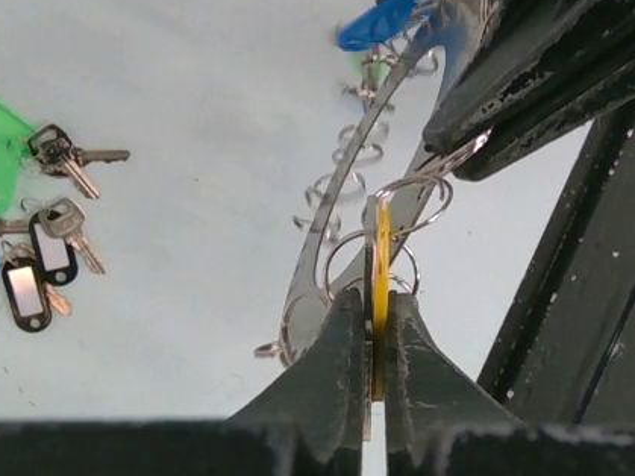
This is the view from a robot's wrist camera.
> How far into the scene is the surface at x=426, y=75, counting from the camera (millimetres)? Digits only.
431
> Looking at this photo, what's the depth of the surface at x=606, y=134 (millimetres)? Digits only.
468
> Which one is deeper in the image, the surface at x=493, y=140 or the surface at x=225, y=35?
surface at x=225, y=35
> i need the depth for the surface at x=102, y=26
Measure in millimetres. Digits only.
425
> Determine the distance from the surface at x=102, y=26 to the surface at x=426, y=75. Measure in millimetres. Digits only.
211
